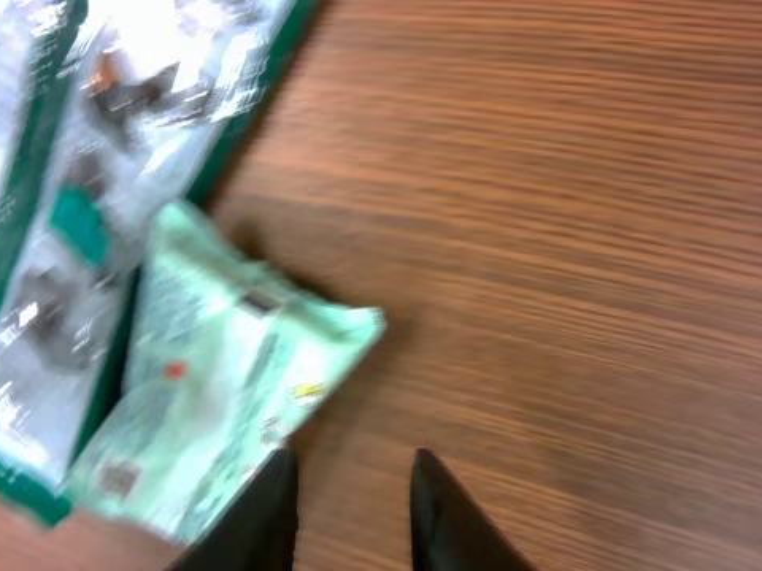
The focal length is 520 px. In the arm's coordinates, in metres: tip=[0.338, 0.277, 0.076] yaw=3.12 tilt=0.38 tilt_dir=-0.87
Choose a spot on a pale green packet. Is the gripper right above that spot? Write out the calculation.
Pale green packet: at (243, 349)
Going straight down, the gripper lands at: (418, 351)
Gap right in the image: about -0.056 m
Gap up in the image: about 0.002 m
Image right, in the arm's axes = (cos(yaw), sin(yaw)) = (cos(3.12), sin(3.12)) = (-1.000, 0.022)
Image up, in the arm's axes = (-sin(yaw), cos(yaw)) = (-0.022, -1.000)
Move = gap right * image right + gap up * image up = -0.056 * (-1.000, 0.022) + 0.002 * (-0.022, -1.000) = (0.056, -0.003) m
Target = tip + move = (0.338, 0.277) + (0.056, -0.003) = (0.394, 0.274) m
Length of the move = sqrt(0.056^2 + (-0.003)^2) = 0.056 m
Lined up (within 0.02 m)? 0.056 >= 0.02, so no
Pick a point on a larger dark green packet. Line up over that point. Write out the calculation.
Larger dark green packet: at (0, 256)
Going straight down, the gripper lands at: (418, 351)
Gap right in the image: about -0.170 m
Gap up in the image: about 0.029 m
Image right, in the arm's axes = (cos(yaw), sin(yaw)) = (cos(3.12), sin(3.12)) = (-1.000, 0.022)
Image up, in the arm's axes = (-sin(yaw), cos(yaw)) = (-0.022, -1.000)
Move = gap right * image right + gap up * image up = -0.170 * (-1.000, 0.022) + 0.029 * (-0.022, -1.000) = (0.169, -0.033) m
Target = tip + move = (0.338, 0.277) + (0.169, -0.033) = (0.507, 0.244) m
Length of the move = sqrt(0.169^2 + (-0.033)^2) = 0.172 m
Lined up to begin with (within 0.02 m)? 0.172 >= 0.02, so no
